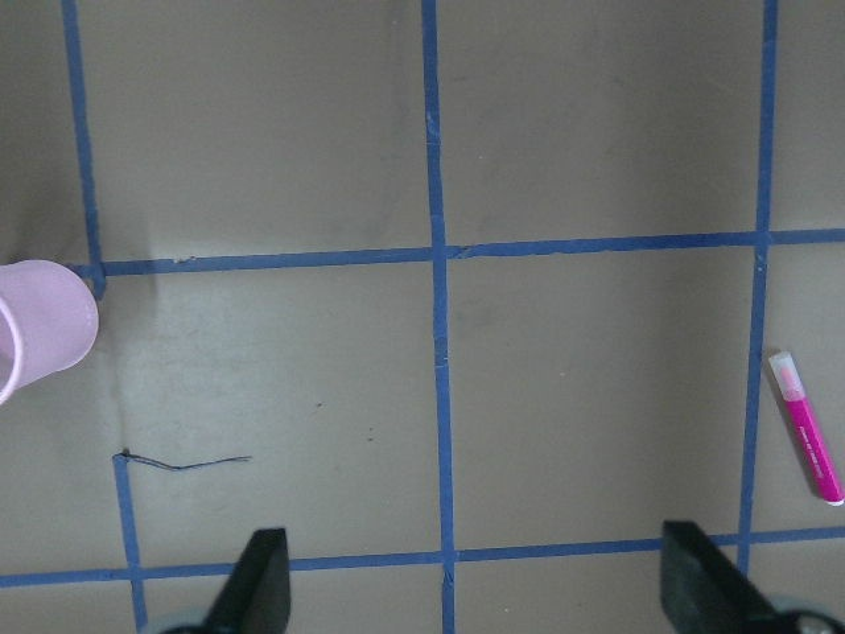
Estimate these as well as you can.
**Question:** Which way, right or left, should the robot turn its wrist to bring the pink pen @ x=808, y=429 to the middle of the picture?
**Answer:** right

**Question:** If the pink cup @ x=48, y=307 stays put and the pink pen @ x=808, y=429 is nudged so they touch, which way is the pink pen @ x=808, y=429 nudged, left or right, as the camera sees it?
**Answer:** left

**Question:** Measured horizontally, which side edge of the photo is a longer distance from the pink cup @ x=48, y=307: left or right?
**Answer:** right

